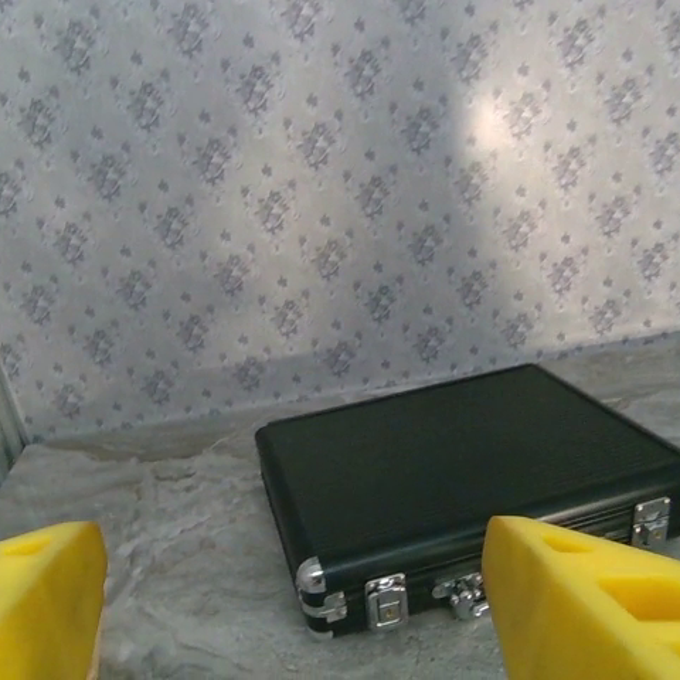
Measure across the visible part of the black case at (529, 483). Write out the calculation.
Physical size ≈ 29.5 cm
Opposite edges: (281, 540), (678, 449)
Size in pixels = sqrt((678 - 281)^2 + (540 - 449)^2) = 407 px
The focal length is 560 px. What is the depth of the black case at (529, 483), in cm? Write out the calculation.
Depth = focal length * physical size / size in pixels = 560 * 29.5 / 407 = 40.6 cm
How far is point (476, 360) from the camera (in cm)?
71.9
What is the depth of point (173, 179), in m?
0.614
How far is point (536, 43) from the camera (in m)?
0.590
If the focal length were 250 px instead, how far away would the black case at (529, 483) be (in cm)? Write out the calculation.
Depth = focal length * physical size / size in pixels = 250 * 29.5 / 407 = 18.1 cm
